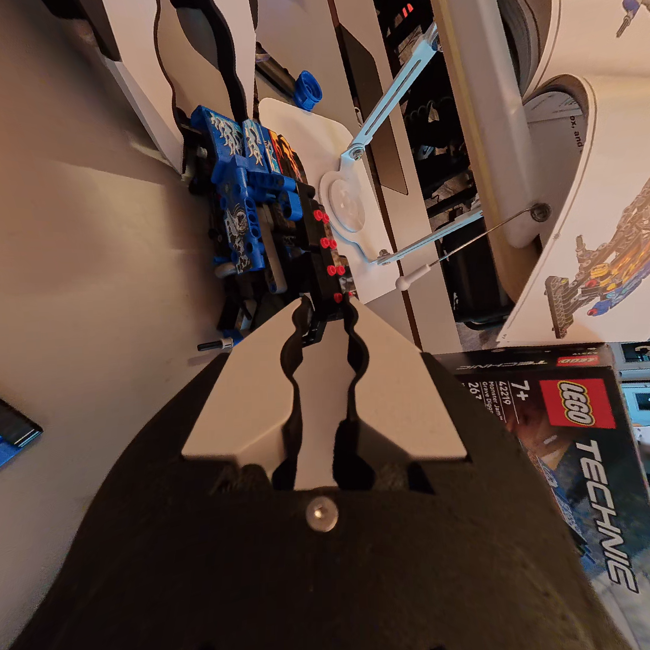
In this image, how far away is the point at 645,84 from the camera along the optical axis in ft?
0.455

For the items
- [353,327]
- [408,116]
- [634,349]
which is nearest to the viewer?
[353,327]

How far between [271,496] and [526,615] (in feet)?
0.138

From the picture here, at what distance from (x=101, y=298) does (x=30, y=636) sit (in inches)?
5.94

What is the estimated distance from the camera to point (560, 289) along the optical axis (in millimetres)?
162

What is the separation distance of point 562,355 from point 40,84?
35.9 cm

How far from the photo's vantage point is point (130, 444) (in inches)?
2.55

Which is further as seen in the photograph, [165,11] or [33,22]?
[165,11]

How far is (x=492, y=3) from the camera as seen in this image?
16.3 cm

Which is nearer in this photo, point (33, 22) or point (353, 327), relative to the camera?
point (353, 327)

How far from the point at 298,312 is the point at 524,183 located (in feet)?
0.530

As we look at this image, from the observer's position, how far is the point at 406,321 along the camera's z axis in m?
0.390

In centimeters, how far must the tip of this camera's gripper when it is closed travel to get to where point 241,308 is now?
5.9

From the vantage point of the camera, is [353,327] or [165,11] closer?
[353,327]

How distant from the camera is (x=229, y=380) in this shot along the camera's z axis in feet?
0.271

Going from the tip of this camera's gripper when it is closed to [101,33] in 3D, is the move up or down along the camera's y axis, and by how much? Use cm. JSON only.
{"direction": "up", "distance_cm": 11.6}

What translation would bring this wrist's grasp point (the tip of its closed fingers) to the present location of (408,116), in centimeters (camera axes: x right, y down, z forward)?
(47.2, -117.2, 139.9)

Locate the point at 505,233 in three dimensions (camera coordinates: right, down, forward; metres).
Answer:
(0.121, -0.062, 0.184)

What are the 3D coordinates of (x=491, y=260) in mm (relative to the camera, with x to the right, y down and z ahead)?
(725, -283, 1191)

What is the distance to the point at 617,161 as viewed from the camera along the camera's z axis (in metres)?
0.134

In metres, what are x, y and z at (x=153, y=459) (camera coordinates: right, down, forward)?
(-0.039, 0.030, 0.061)

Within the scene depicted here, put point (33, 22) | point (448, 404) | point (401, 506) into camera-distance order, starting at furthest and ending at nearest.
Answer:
point (33, 22), point (448, 404), point (401, 506)

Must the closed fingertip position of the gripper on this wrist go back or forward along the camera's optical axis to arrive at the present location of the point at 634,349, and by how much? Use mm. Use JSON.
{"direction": "forward", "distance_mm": 4461}

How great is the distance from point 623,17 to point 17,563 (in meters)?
0.397

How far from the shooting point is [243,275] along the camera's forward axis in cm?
16.8

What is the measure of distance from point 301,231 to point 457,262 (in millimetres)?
1318

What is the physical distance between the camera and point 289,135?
0.282 m
